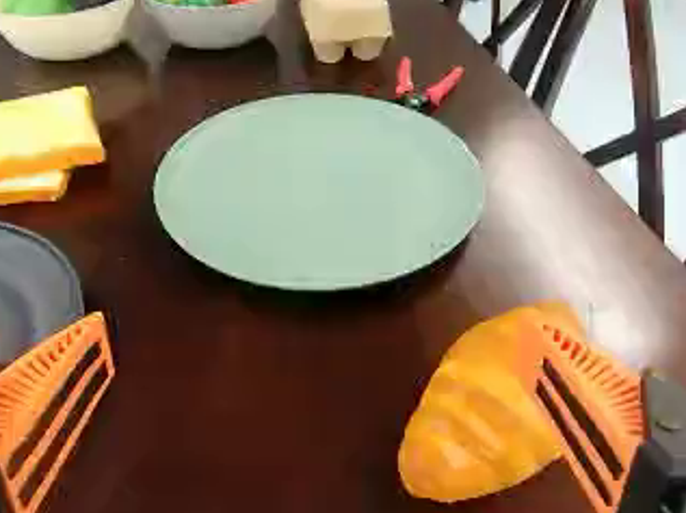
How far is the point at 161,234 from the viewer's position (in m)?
0.372

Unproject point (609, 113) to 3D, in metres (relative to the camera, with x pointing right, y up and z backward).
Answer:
(1.041, 0.564, -2.057)

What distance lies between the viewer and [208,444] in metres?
0.260

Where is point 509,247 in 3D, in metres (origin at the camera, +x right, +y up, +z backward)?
(0.117, 0.007, -0.374)

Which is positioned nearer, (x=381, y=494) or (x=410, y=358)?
(x=381, y=494)

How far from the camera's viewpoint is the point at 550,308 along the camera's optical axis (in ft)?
0.958

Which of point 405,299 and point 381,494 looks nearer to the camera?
point 381,494

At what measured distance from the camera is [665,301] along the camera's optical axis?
0.341 m

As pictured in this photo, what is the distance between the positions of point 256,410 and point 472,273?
16.9cm

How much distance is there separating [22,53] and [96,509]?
1.957 ft

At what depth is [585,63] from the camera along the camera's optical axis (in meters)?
2.402

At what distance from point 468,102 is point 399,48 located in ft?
0.490

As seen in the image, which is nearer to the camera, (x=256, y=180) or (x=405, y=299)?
(x=405, y=299)

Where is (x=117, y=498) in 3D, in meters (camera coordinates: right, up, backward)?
(-0.104, -0.112, -0.239)

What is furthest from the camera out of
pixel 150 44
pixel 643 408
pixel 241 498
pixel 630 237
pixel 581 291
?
pixel 150 44

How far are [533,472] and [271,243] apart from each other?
207 millimetres

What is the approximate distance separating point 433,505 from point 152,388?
0.155 m

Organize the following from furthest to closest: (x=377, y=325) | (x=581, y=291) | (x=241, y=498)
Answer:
1. (x=581, y=291)
2. (x=377, y=325)
3. (x=241, y=498)

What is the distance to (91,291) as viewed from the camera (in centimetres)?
32.9

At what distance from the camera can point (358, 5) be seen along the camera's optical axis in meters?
0.559

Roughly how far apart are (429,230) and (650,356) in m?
0.150

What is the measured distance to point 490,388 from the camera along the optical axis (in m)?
0.243

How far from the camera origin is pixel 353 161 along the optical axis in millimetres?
437
